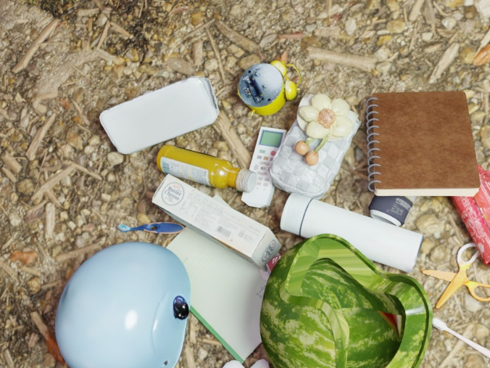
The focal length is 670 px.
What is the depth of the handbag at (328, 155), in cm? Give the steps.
Edges: (337, 98), (292, 193)
Actual span: about 17.5 cm
Span in the image = sqrt((337 - 292)^2 + (193 - 98)^2) = 105 px
Depth = focal length * actual span / span in the image = 670 * 17.5 / 105 = 111.7 cm
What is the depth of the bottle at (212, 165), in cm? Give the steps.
Edges: (156, 156), (255, 183)
Actual span: about 18.2 cm
Span in the image = sqrt((255 - 156)^2 + (183 - 156)^2) = 103 px
Depth = focal length * actual span / span in the image = 670 * 18.2 / 103 = 118.4 cm
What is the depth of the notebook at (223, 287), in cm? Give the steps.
Edges: (167, 246), (261, 342)
Actual span: about 23.5 cm
Span in the image = sqrt((261 - 167)^2 + (342 - 246)^2) = 134 px
Depth = focal length * actual span / span in the image = 670 * 23.5 / 134 = 117.5 cm
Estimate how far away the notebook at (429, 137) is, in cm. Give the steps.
Edges: (367, 144), (474, 144)
Actual span: about 17.3 cm
Span in the image = 474 - 367 = 107 px
Depth = focal length * actual span / span in the image = 670 * 17.3 / 107 = 108.3 cm
